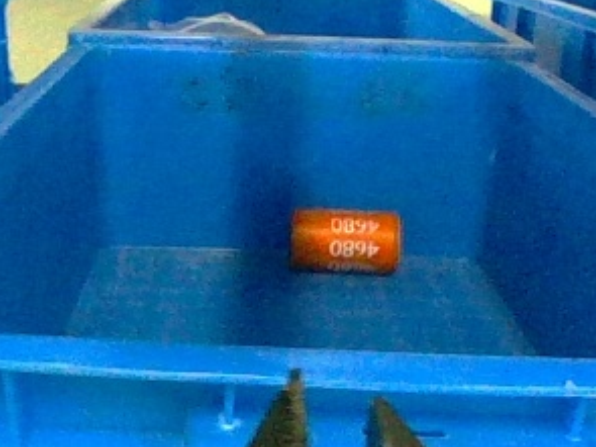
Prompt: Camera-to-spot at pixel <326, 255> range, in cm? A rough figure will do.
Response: 59cm from the camera.

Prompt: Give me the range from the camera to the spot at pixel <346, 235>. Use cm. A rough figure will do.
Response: 58cm or so.

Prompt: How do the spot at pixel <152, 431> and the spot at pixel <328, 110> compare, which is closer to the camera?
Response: The spot at pixel <152, 431> sits closer.

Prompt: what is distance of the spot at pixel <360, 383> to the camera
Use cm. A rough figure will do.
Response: Looks like 19cm.

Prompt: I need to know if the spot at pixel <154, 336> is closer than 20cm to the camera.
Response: no

